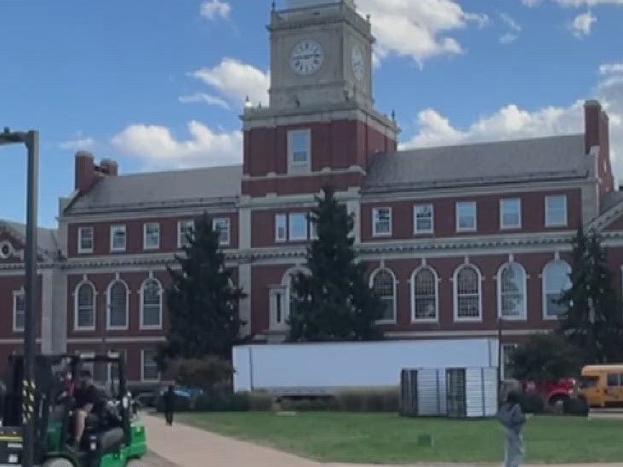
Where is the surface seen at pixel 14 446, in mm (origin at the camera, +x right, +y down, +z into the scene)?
(-4153, 2973, 16760)

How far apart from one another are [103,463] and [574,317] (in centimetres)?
5142

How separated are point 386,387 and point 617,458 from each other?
3231cm

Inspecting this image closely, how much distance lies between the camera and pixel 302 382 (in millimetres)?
59636

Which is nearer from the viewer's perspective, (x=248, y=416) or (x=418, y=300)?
(x=248, y=416)

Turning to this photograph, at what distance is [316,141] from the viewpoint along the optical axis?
255 feet

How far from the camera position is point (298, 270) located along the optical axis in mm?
76337

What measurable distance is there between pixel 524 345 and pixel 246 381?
1603cm

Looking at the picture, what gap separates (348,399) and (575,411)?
1097 cm

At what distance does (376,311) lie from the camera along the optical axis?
73323mm

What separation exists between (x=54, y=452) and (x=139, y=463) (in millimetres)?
2542

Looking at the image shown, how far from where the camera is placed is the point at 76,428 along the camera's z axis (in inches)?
698

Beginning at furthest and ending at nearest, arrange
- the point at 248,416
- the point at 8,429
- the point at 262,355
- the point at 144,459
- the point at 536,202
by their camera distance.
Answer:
the point at 536,202, the point at 262,355, the point at 248,416, the point at 144,459, the point at 8,429

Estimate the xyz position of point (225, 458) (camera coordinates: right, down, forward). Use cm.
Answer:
(-190, 494, 2636)

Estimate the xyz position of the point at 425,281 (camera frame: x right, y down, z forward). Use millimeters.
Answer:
(7059, 2979, 75029)

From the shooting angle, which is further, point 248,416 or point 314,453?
point 248,416

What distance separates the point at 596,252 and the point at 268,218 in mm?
22134

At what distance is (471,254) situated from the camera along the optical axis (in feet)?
242

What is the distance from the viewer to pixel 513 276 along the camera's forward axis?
72.9m

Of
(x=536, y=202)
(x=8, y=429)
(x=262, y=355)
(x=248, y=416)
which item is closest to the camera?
(x=8, y=429)

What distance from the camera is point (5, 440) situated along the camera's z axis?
16840 millimetres

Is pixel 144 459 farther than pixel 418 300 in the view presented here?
No

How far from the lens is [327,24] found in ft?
257
